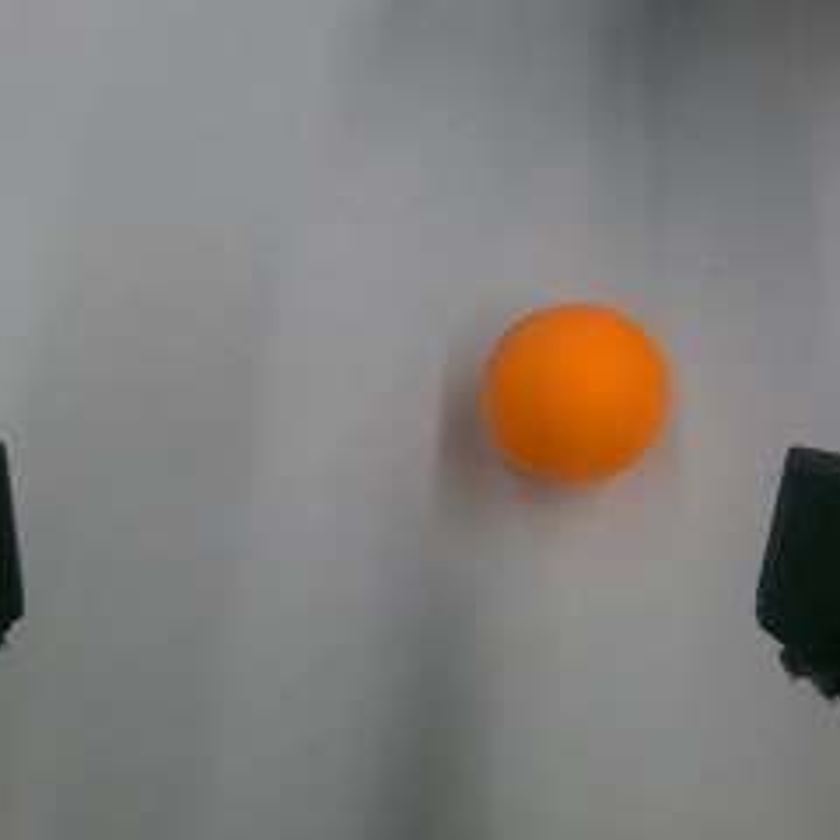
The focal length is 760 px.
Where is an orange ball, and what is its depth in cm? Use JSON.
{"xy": [575, 383], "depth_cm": 15.4}
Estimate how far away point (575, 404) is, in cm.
15.4
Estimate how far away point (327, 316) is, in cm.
21.0
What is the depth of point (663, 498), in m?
0.182
